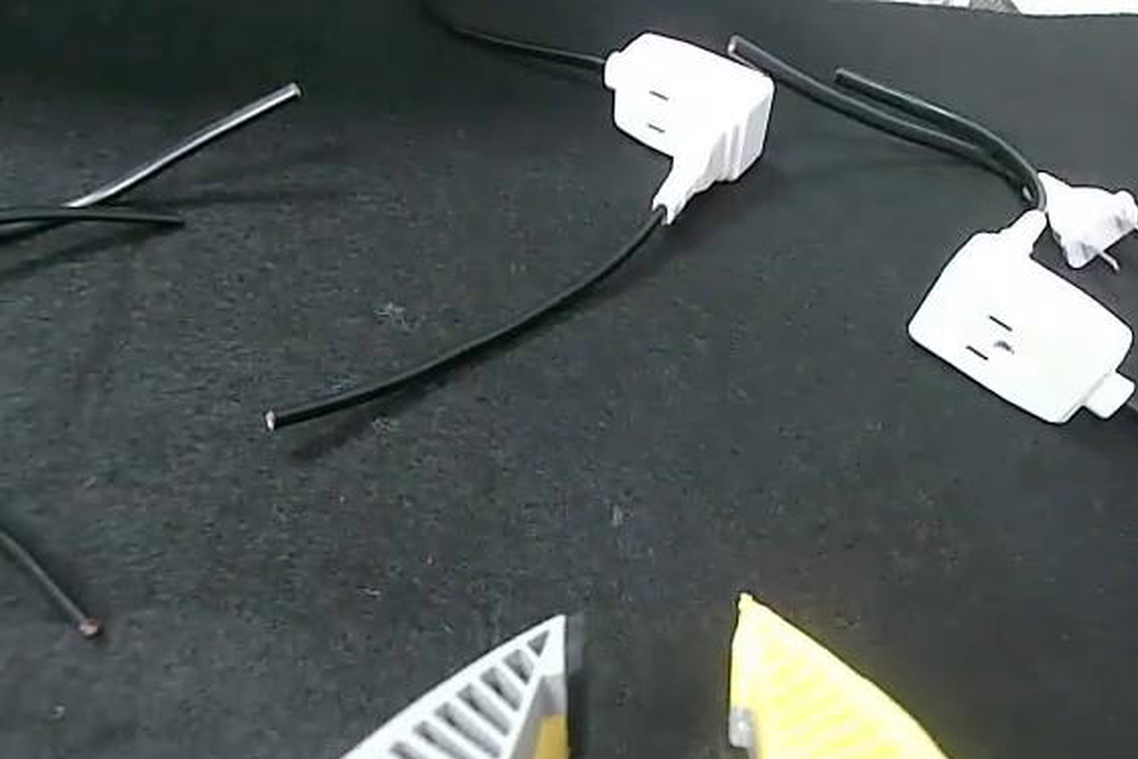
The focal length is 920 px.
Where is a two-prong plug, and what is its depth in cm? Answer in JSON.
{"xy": [1086, 214], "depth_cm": 28.4}
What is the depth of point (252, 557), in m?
0.196
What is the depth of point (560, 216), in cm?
27.4
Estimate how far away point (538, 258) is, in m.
0.262
